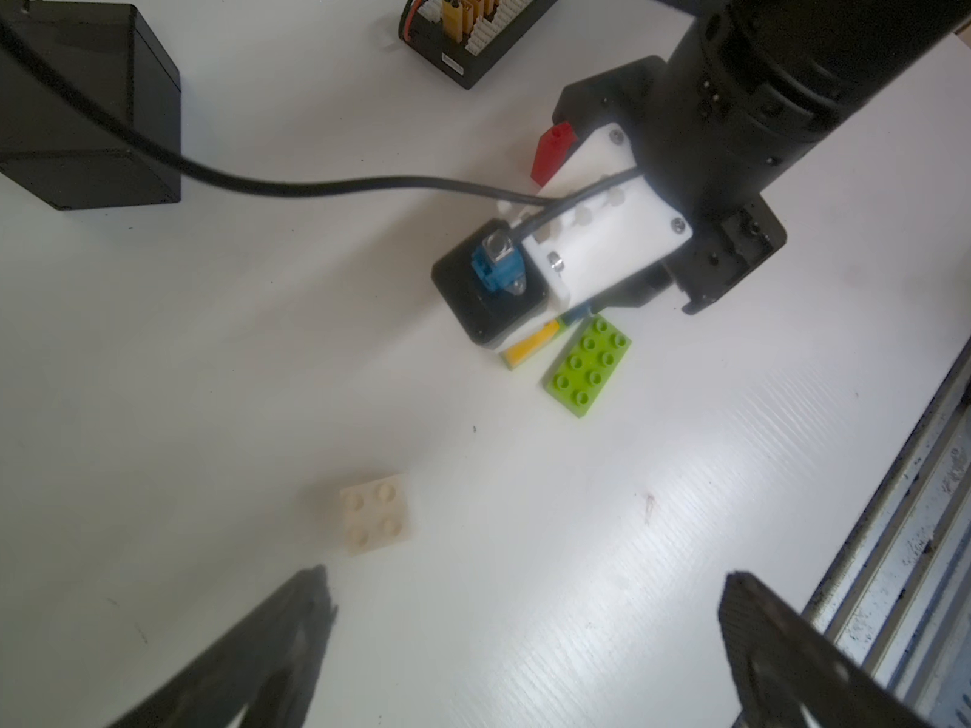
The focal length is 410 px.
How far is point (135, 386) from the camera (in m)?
0.23
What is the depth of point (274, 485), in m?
0.23
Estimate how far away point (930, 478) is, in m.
0.30
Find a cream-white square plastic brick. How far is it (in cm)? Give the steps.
Position in the image: (371, 504)
Edge pixels: (344, 520), (407, 509)
Span in pixels = sqrt((407 - 344)^2 + (520 - 509)^2) = 64 px
True span: about 3.1 cm
Distance from the camera = focal length * true span / span in pixels = 410 * 3.1 / 64 = 19.9 cm
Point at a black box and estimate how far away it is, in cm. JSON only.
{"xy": [96, 41], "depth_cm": 23.2}
